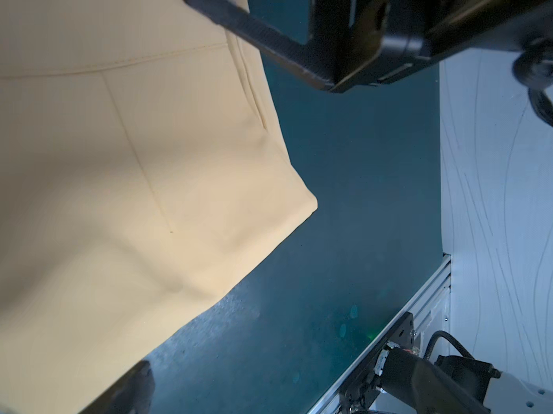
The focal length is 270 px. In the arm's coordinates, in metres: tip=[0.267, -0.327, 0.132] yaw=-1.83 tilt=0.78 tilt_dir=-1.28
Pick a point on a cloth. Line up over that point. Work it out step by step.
Cloth: at (71, 184)
Going straight down, the gripper lands at: (169, 295)
Gap right in the picture ≈ -0.050 m
Gap up in the picture ≈ 0.070 m
Picture right, in the arm's axes = (cos(yaw), sin(yaw)) = (cos(-1.83), sin(-1.83)) = (-0.256, -0.967)
Picture up, in the arm's axes = (-sin(yaw), cos(yaw)) = (0.967, -0.256)
Move = gap right · picture right + gap up · picture up = -0.050 · (-0.256, -0.967) + 0.070 · (0.967, -0.256) = (0.080, 0.030) m
Target = tip + move = (0.267, -0.327) + (0.080, 0.030) = (0.347, -0.297) m
Distance to move = √(0.080² + 0.030²) = 0.085 m
Already lined up (within 0.02 m)? 0.085 ≥ 0.02, so no
